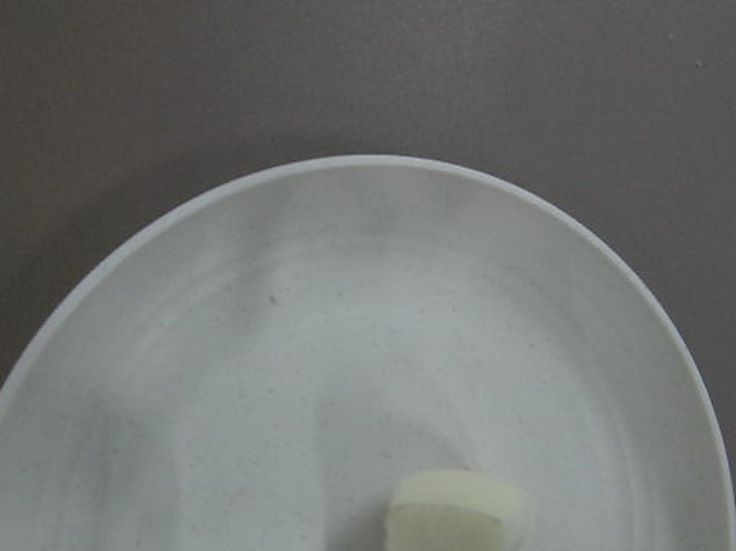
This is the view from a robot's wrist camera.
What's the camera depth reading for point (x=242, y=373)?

0.186 metres.

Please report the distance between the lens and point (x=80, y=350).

0.161 metres.

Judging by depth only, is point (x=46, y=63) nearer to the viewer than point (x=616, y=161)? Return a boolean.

True

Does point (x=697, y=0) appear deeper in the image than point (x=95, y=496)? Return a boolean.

True

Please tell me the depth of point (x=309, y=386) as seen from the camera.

0.191 metres.

